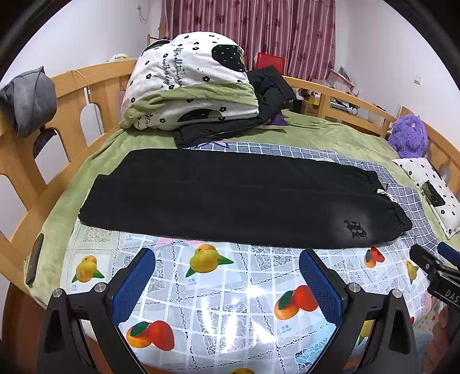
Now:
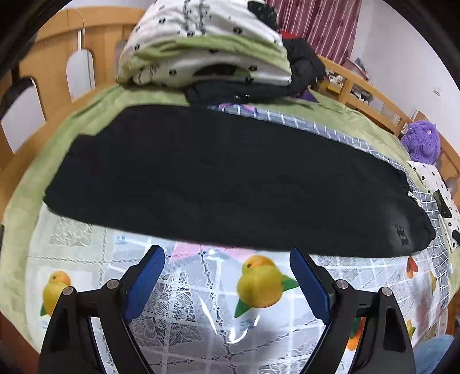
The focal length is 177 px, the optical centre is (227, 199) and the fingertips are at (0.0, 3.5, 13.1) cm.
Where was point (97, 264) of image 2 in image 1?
[114, 250]
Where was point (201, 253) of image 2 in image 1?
[172, 243]
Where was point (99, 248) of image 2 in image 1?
[115, 242]
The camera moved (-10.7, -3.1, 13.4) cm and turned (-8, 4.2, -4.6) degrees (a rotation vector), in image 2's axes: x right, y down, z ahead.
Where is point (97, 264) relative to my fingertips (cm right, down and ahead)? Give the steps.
Match in image 1: (114, 250)
Lens distortion: large, but it has little effect on this depth
Without the rotation = (114, 250) rotated by (8, -4.2, 4.6) degrees = (95, 216)
Parallax in y = 216 - 264 = -48 px
Pixels from centre = 216 - 199 = 17 px
Depth = (focal length * move down - pixels from centre * move ahead) / parallax = (177 * (-3.1) - 17 * 13.4) / (-48) = (-548.7 - 227.8) / (-48) = -776.5 / (-48) = 16.2 cm
Right of the camera ~ -15.8 cm
Down from the camera ~ 8.0 cm
Offset = (right, down, depth) - fingertips = (-15.8, 8.0, 16.2) - (0.0, 3.5, 13.1) = (-15.8, 4.5, 3.1) cm
Would the fingertips close on that exact spot? no
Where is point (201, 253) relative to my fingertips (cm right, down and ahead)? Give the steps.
Match in image 1: (172, 243)
Lens distortion: too large to triangulate
Estimated depth ~ 19.1 cm
Right of the camera ~ -2.9 cm
Down from the camera ~ 6.1 cm
Offset = (right, down, depth) - fingertips = (-2.9, 6.1, 19.1) - (0.0, 3.5, 13.1) = (-2.9, 2.6, 6.0) cm
Would the fingertips close on that exact spot? no
